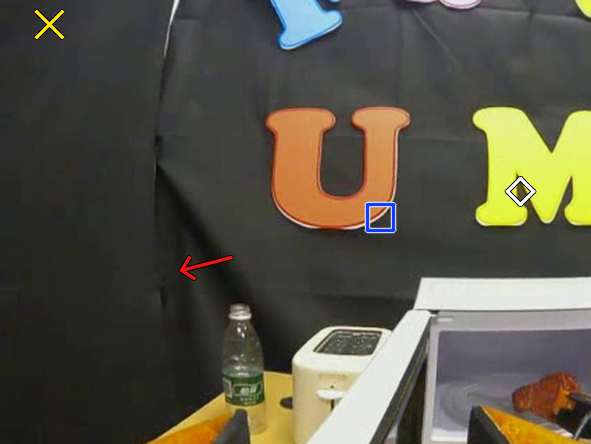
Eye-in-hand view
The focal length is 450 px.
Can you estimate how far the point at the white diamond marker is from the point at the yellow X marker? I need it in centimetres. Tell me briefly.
Straight line: 103.1 cm.
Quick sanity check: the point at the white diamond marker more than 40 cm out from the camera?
yes
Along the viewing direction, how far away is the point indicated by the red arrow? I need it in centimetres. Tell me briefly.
95.8 cm from the camera.
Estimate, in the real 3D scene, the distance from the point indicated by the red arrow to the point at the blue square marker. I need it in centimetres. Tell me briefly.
Around 45.1 cm, point to point.
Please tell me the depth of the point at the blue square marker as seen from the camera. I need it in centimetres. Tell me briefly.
The depth is 89.2 cm.
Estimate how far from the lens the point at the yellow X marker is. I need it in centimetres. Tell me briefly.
Estimated at 69.5 cm.
